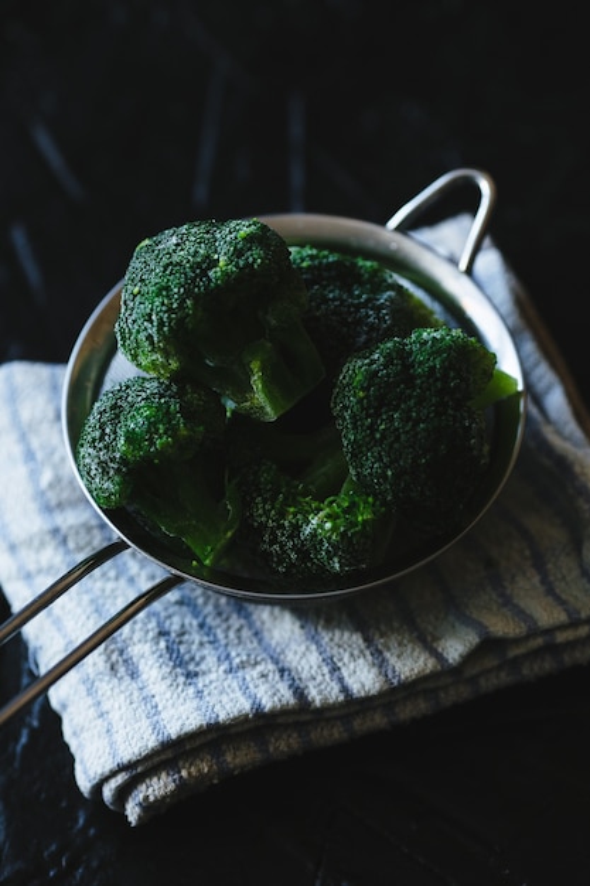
<question>What margin of depth does the colander's wire handle @ [442, 190] have over the green broccoli @ [221, 314], in m?</question>
<answer>0.091 m.</answer>
<question>What margin of depth does the perforated metal bowl @ [427, 285] have over the point at [365, 541], in m?</question>
<answer>0.081 m.</answer>
<question>What margin of depth does the point at [249, 128] have over the point at [171, 331], in m?</question>
<answer>0.247 m.</answer>
<question>Tell me the distance between the perforated metal bowl @ [427, 285] and the green broccoli @ [221, 314]. Use m.</question>
<answer>0.117 m.</answer>
<question>How much distance separates the camera from the point at [85, 361], in m?</question>
<answer>0.604 m.</answer>
<question>Measure the straight-line distance from the point at [249, 128] to the colander's wire handle @ [442, 190]. Use m.</question>
<answer>0.180 m.</answer>
